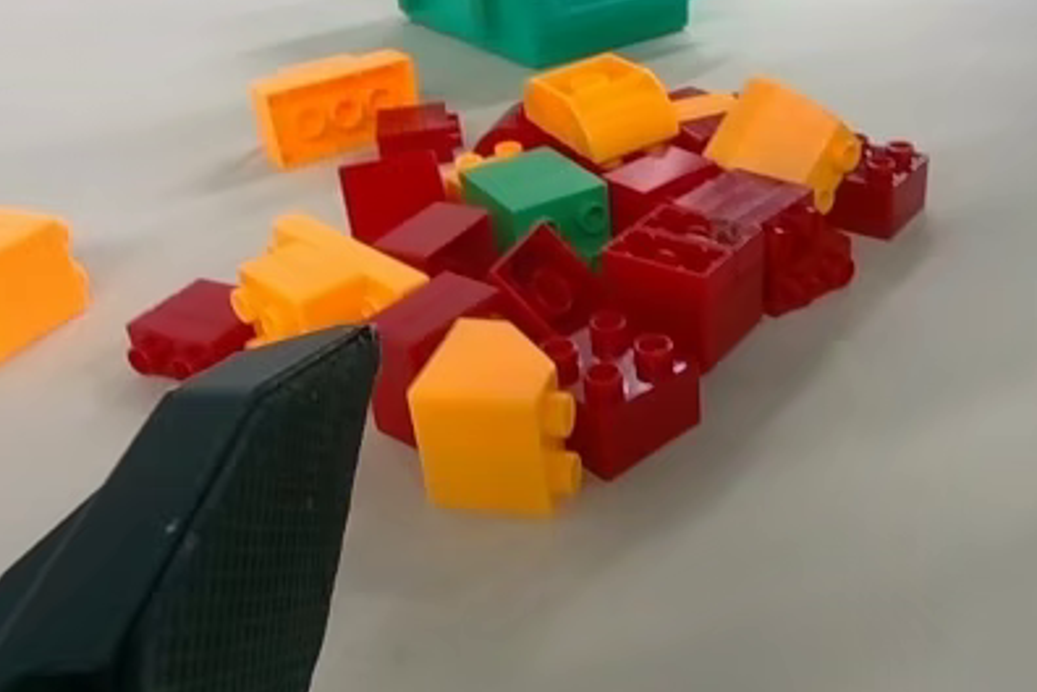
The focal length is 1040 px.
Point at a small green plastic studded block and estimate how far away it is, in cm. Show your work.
Position in the image: (535, 187)
Opposite edges: (464, 191), (610, 212)
Apparent size = sqrt((610 - 464)^2 + (212 - 191)^2) = 148 px
Actual size ≈ 4.2 cm
Distance = focal length * actual size / apparent size = 1040 * 4.2 / 148 = 29.5 cm
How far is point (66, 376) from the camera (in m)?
0.275
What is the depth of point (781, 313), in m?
0.284
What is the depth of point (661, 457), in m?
0.233
